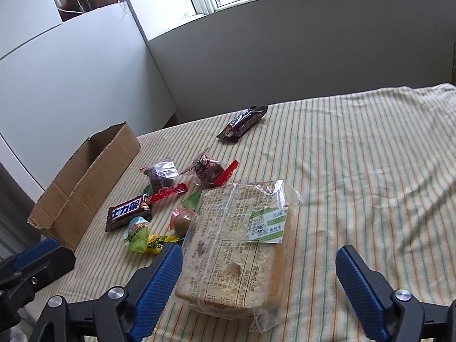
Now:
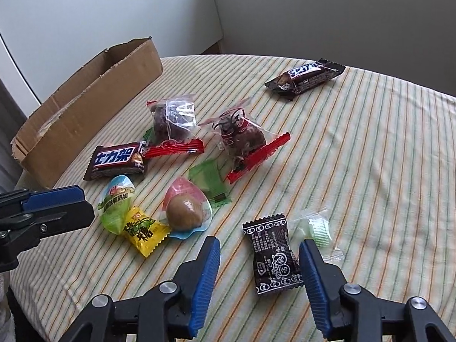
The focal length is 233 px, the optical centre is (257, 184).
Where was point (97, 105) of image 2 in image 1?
[99, 179]
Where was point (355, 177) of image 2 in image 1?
[286, 172]
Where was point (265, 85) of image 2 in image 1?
[217, 137]
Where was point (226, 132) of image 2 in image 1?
[198, 170]
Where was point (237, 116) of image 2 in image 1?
[202, 159]
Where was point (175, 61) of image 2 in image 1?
[148, 137]
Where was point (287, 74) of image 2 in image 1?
[229, 125]
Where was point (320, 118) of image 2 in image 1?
[257, 147]
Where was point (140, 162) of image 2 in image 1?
[146, 207]
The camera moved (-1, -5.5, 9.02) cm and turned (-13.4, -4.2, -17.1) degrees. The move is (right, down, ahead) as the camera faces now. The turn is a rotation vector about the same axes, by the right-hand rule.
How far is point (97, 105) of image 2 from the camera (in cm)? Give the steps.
Same point in image 1: (99, 179)
Lens distortion: too large to triangulate
Depth by eye ~ 23.6 cm
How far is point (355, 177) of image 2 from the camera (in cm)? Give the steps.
Same point in image 1: (286, 172)
Lens distortion: too large to triangulate
Depth by eye ~ 16.3 cm
